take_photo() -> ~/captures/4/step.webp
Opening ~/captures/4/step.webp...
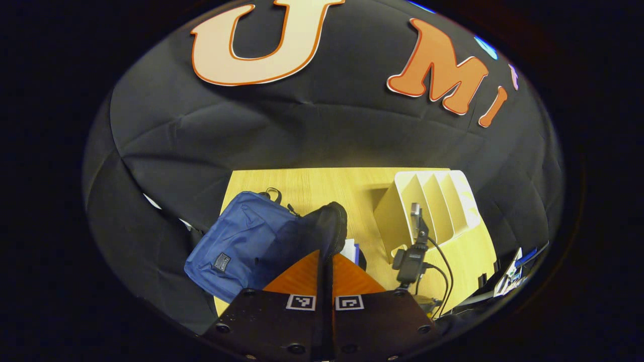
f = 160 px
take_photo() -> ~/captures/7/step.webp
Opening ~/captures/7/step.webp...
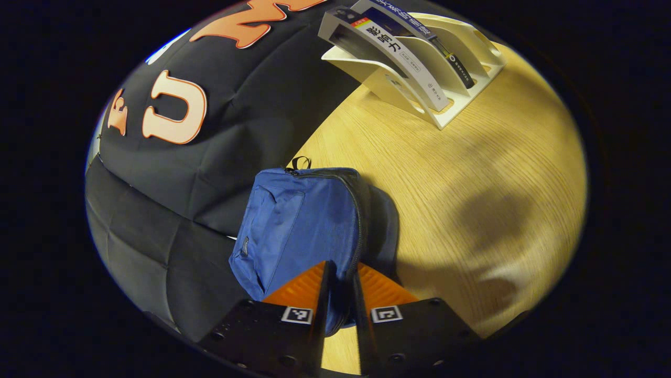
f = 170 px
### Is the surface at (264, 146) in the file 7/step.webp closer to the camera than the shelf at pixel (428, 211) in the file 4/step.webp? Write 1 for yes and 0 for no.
0

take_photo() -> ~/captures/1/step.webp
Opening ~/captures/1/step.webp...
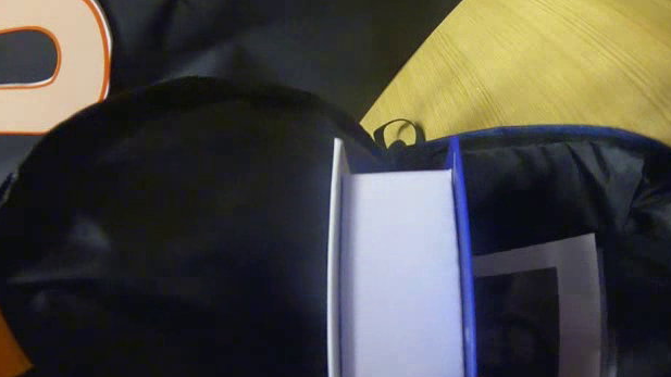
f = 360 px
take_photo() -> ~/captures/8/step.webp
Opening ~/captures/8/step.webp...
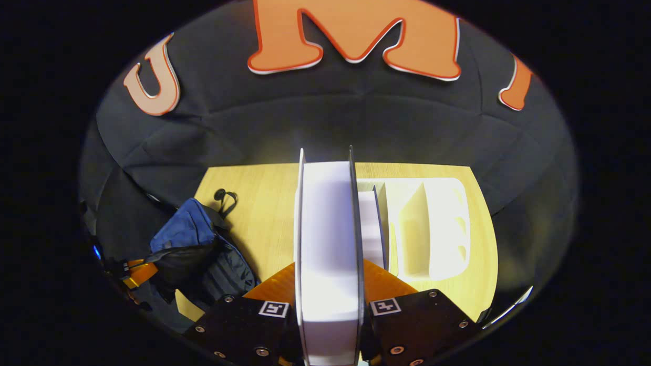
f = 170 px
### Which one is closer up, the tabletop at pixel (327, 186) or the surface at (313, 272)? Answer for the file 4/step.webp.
The surface at (313, 272).

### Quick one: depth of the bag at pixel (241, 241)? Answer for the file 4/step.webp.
12.7 in.

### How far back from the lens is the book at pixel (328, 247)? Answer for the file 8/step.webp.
4.2 in.

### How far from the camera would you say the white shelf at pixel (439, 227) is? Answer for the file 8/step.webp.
10.0 in.

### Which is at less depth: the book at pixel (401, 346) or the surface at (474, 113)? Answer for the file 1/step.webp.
The book at pixel (401, 346).

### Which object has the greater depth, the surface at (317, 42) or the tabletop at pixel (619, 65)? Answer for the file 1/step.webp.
The surface at (317, 42).

